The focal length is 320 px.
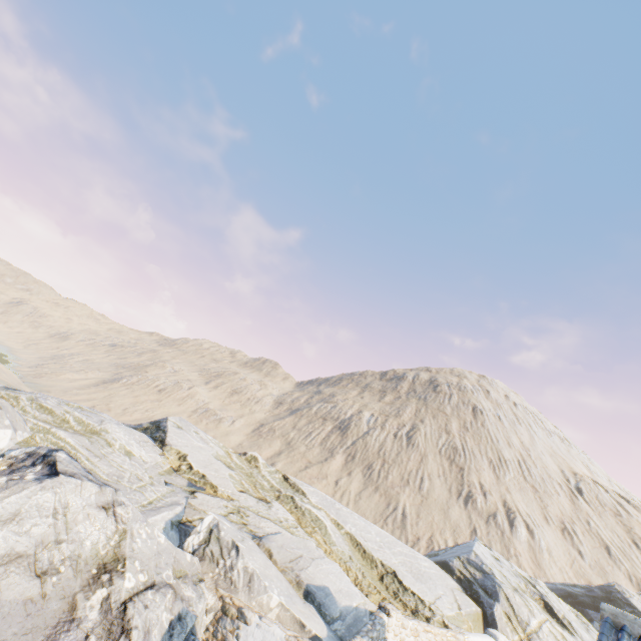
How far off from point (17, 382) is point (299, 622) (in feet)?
217

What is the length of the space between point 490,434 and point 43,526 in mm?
75869

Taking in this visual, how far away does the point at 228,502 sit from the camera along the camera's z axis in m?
15.1

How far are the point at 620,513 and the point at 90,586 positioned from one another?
77810 mm

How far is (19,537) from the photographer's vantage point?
6.26m

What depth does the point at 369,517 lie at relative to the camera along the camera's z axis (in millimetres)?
45000

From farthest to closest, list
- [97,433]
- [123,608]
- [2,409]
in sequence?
[97,433], [2,409], [123,608]

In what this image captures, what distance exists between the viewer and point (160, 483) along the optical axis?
45.6ft

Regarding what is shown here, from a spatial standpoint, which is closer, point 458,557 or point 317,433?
point 458,557

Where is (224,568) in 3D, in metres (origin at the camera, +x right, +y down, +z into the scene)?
(-2.77, 7.18, 9.29)

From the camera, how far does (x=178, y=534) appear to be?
11.9 meters

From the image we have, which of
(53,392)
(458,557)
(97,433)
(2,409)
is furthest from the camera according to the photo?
(53,392)

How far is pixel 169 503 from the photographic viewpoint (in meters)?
12.7

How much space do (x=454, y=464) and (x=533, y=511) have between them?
41.3 feet

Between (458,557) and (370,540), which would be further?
(458,557)

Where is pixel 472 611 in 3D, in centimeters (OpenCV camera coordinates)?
(836, 1603, 1766)

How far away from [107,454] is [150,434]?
474 cm

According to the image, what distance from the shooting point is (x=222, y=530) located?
993 cm

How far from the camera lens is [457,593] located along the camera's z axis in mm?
18422

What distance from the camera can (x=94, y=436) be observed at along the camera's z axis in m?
14.4

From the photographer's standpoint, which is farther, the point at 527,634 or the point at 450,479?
the point at 450,479

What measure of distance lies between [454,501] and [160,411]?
5665cm

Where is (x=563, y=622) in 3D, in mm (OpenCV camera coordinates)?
(14375, 17872, 18969)
